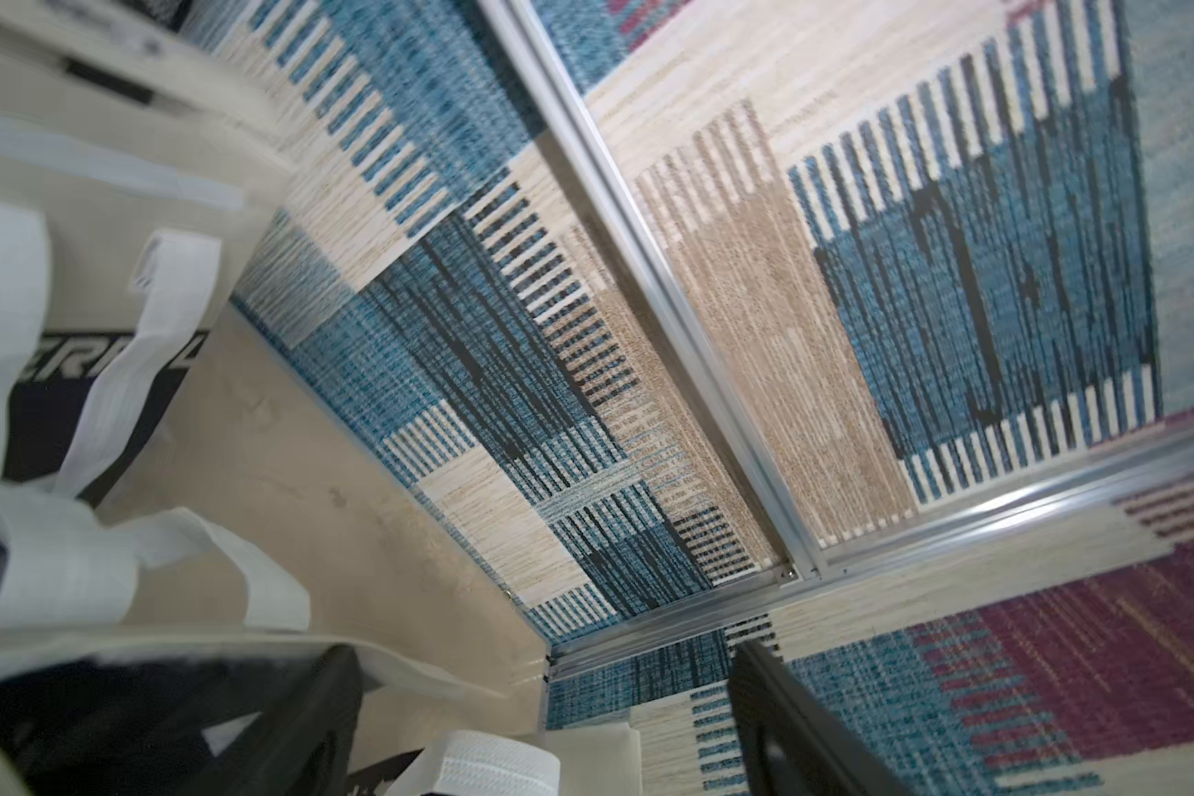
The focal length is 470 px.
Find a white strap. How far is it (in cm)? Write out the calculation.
Location: (181, 257)
Opposite edges: (97, 477), (193, 234)
Apparent span = sqrt((193 - 97)**2 + (477 - 234)**2) = 261 px
Actual span ~ 11.0 cm
Depth = focal length * actual span / apparent span = 470 * 11.0 / 261 = 19.8 cm
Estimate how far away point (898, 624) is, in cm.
50.3
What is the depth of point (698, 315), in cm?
46.5
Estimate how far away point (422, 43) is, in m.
0.387
